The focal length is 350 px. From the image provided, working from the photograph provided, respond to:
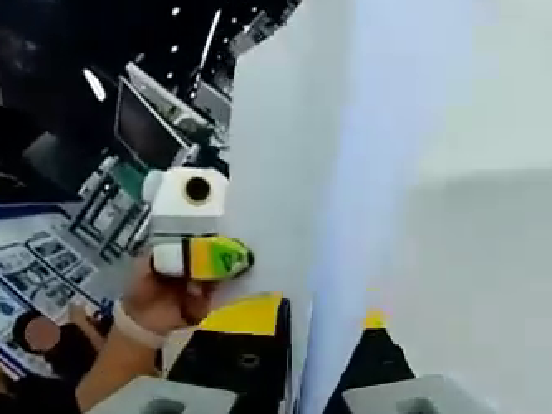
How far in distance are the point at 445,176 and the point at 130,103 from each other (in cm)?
79.6

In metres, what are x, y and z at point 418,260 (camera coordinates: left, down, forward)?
(-0.078, 0.032, 0.183)

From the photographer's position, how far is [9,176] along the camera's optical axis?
3746mm

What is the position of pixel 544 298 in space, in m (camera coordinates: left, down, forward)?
(-0.099, 0.041, 0.101)

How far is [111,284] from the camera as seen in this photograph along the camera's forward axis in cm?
399.8

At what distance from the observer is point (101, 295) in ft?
11.582

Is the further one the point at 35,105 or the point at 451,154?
the point at 35,105

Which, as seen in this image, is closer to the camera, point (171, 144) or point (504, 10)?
point (504, 10)

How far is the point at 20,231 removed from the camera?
127.09 inches

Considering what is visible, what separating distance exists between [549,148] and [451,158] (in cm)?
7.8

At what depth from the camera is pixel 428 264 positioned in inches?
6.86

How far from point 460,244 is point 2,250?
352.4 centimetres

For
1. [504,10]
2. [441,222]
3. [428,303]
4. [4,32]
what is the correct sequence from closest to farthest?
1. [428,303]
2. [441,222]
3. [504,10]
4. [4,32]

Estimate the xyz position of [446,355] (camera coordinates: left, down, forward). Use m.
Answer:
(-0.071, 0.067, 0.128)

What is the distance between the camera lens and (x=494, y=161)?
0.551 feet

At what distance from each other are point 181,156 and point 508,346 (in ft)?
2.607

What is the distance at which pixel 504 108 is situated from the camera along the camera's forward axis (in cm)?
17.9

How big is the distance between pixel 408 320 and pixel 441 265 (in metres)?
0.032

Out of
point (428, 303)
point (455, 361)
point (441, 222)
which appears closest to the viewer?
point (455, 361)

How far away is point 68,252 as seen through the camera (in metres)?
3.946

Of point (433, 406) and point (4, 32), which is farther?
point (4, 32)

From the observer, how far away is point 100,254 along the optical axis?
4.907 metres

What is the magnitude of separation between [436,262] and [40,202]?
5.890 metres
